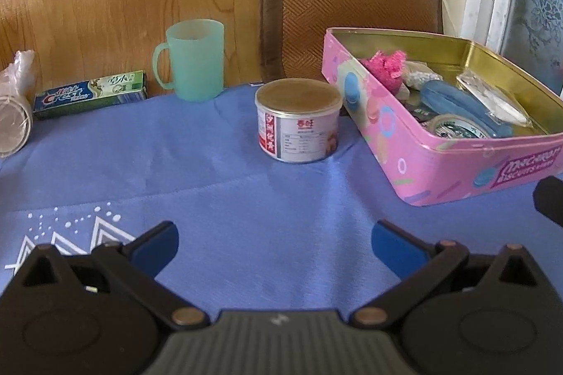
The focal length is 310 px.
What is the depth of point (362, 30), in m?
0.444
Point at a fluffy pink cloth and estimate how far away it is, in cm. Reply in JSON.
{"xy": [387, 66], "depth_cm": 32.8}
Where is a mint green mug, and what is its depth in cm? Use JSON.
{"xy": [193, 60], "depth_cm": 37.0}
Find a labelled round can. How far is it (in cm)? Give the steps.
Position in the image: (299, 120)
Opposite edges: (257, 120), (338, 120)
Apparent span = 338 − 257 = 81 px
Real span ≈ 7.5 cm
Distance = focal length × real span / apparent span = 310 × 7.5 / 81 = 28.7 cm
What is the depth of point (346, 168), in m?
0.267
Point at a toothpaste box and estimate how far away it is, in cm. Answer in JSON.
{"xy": [91, 94], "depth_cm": 39.2}
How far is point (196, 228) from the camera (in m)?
0.226
